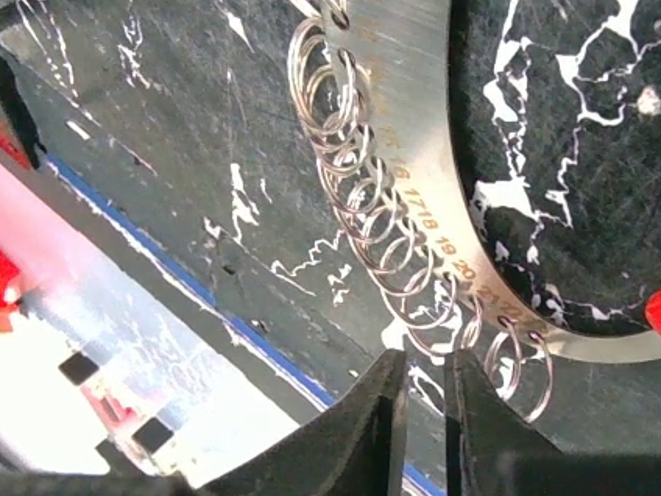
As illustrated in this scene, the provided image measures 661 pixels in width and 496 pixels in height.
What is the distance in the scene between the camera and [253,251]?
0.240m

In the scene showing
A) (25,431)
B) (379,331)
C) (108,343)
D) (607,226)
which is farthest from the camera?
(25,431)

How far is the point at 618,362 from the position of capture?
0.442 ft

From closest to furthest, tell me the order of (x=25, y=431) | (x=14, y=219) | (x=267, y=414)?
(x=267, y=414), (x=14, y=219), (x=25, y=431)

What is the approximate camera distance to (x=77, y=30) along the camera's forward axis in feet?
0.736

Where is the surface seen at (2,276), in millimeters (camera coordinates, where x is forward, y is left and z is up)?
(660, 286, -27)

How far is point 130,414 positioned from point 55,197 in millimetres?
525

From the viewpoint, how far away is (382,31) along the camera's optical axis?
11.4cm

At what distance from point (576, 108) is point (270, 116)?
0.089m

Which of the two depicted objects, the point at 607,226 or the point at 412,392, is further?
the point at 412,392

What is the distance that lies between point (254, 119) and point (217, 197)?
0.182 ft

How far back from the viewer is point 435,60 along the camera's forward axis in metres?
0.116

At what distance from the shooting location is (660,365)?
128 millimetres

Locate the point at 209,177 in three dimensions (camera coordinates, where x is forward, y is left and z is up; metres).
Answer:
(0.226, 0.037, 0.022)

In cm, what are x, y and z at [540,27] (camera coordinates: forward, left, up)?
(10.1, -3.2, 3.4)

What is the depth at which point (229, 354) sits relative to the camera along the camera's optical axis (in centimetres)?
34.5

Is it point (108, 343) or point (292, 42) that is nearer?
point (292, 42)

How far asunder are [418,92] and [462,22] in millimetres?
14

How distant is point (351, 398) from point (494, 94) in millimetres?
58

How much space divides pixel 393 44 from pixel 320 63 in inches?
1.26

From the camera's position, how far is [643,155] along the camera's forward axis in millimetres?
101

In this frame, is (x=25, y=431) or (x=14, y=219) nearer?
(x=14, y=219)

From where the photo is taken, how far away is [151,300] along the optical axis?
38.5cm
